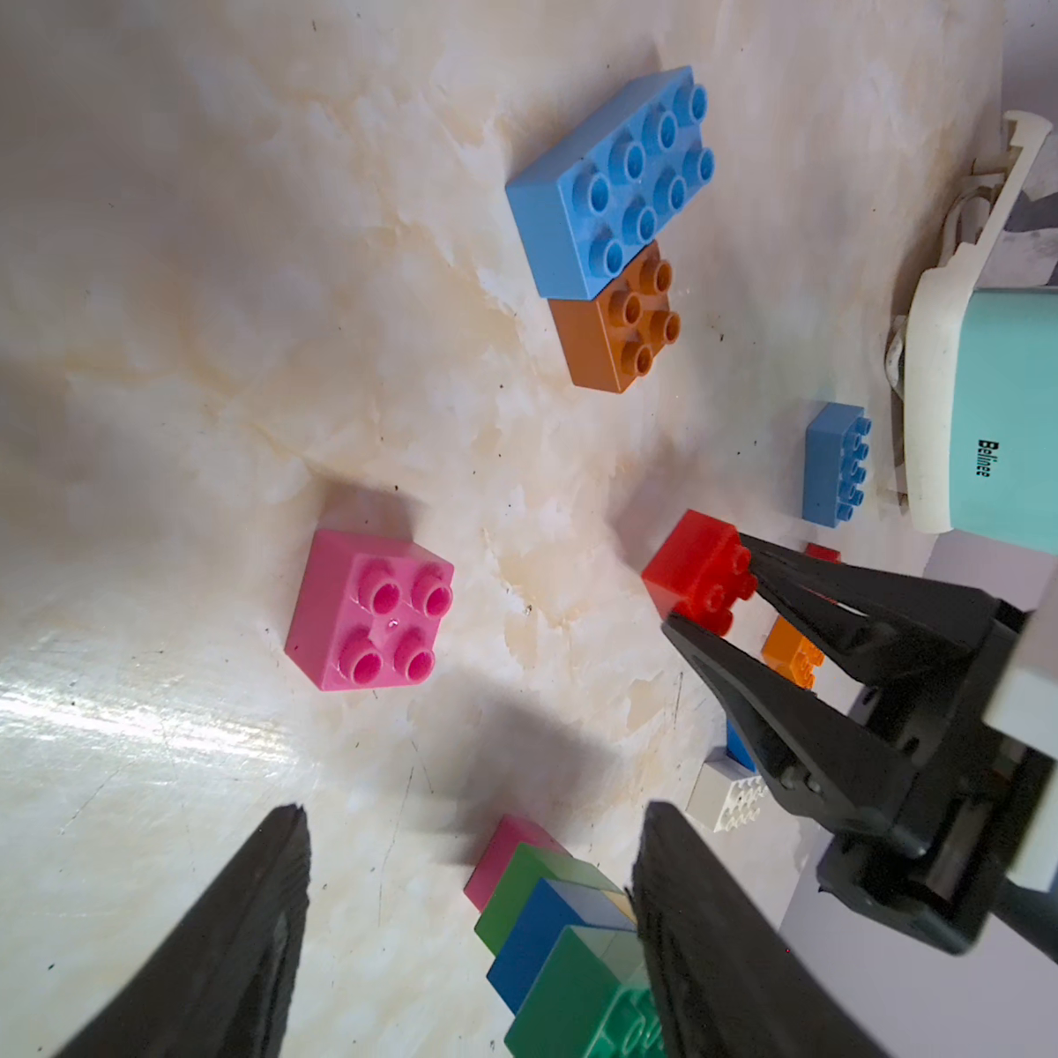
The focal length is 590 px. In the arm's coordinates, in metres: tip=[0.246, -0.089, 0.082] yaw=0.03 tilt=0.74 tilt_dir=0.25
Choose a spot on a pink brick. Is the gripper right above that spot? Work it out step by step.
Pink brick: pixel (370, 610)
Spot straight below the gripper: (298, 678)
Error right in the image ≈ 0.012 m
Error up in the image ≈ 0.017 m
Image right, in the arm's axes = (cos(yaw), sin(yaw)) = (cos(0.03), sin(0.03)) = (1.000, 0.030)
Image up, in the arm's axes = (-sin(yaw), cos(yaw)) = (-0.030, 1.000)
Move = error right × image right + error up × image up = 0.012 × (1.000, 0.030) + 0.017 × (-0.030, 1.000) = (0.011, 0.017) m
Goal = tip + move = (0.246, -0.089) + (0.011, 0.017) = (0.257, -0.072) m
Distance to move = √(0.011² + 0.017²) = 0.02025 m
Lined up (within 0.02 m)? 0.02025 ≥ 0.02, so no
